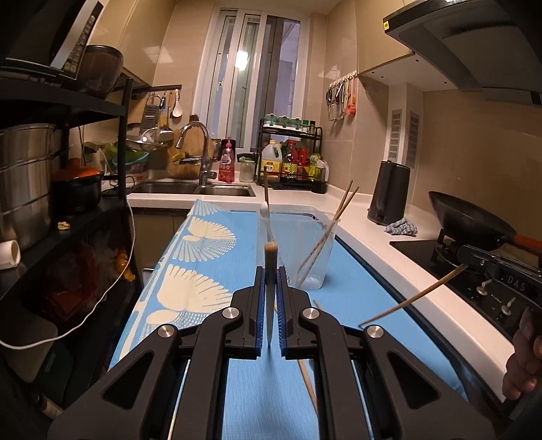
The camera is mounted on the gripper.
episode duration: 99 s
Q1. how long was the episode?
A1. 99 s

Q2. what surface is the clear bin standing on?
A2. It's standing on a blue surface with a pale fan-like pattern.

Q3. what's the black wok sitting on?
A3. the stove on the right

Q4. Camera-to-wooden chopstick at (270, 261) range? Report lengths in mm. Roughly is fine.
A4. 114

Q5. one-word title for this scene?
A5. Kitchen

